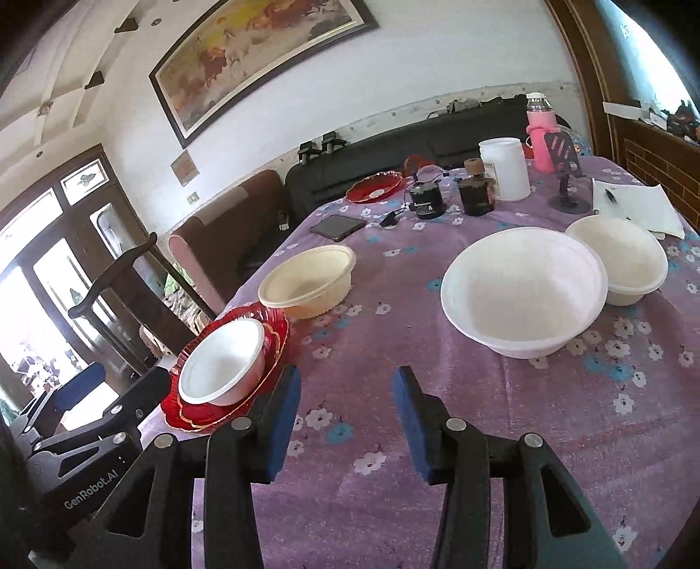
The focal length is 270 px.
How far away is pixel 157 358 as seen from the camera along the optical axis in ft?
7.584

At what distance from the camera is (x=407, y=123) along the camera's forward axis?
1395 mm

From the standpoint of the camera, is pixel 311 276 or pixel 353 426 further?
pixel 311 276

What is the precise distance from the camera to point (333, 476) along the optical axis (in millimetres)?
181

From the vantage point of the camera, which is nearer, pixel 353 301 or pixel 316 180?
pixel 353 301

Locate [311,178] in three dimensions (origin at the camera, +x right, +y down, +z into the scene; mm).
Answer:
(-222, -794, 1591)

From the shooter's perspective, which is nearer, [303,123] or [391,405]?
[391,405]

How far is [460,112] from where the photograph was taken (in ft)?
3.840

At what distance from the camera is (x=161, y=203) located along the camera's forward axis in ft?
7.772

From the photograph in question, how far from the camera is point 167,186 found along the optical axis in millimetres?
2192

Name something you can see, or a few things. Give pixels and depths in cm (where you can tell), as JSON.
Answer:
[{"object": "red plates", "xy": [276, 346], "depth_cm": 28.9}, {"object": "purple flowered tablecloth", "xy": [481, 390], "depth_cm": 18.9}, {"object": "smaller cream bowl", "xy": [621, 258]}, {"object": "large white bowl", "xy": [523, 291], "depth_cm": 22.9}]

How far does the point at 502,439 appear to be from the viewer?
6.9cm

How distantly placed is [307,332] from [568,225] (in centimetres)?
40.6

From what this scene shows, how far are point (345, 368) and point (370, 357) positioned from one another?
2.9 centimetres

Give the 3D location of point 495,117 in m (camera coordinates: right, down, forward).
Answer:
(0.821, -1.016, 1.045)

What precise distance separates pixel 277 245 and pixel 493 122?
144.7cm

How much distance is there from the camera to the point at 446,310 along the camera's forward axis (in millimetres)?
206

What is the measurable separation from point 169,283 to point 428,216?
9.376ft
